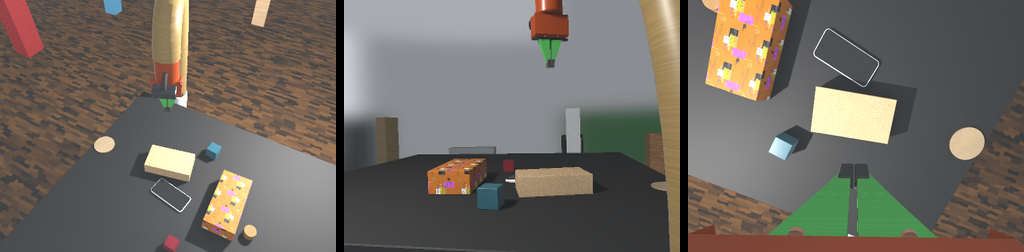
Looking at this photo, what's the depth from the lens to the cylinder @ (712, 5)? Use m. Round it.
0.37 m or so.
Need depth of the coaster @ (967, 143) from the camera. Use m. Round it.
0.45 m from the camera.
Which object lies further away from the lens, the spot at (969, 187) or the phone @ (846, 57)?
The spot at (969, 187), I'd say.
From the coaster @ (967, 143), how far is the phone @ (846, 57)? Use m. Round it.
Approximately 0.37 m.
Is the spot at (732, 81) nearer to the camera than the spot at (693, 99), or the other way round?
It's the spot at (732, 81).
